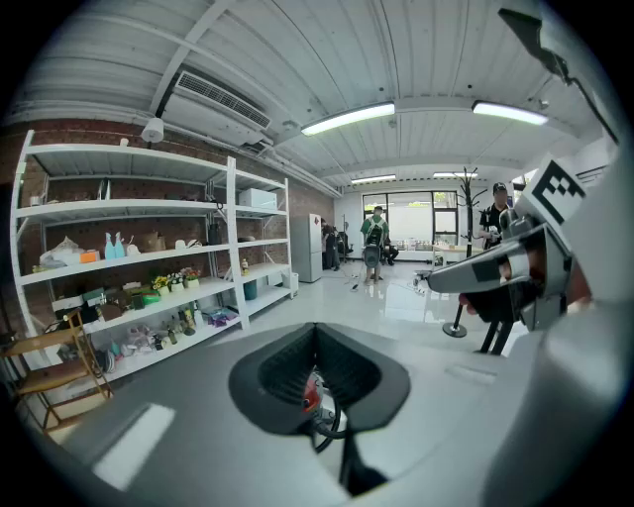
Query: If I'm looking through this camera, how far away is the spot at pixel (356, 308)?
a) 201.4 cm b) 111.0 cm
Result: a
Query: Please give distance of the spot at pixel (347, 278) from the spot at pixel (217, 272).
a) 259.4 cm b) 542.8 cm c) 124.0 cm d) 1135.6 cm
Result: a
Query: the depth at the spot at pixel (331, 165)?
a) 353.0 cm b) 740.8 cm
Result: a
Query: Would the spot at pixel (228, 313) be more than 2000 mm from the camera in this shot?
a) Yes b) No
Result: b
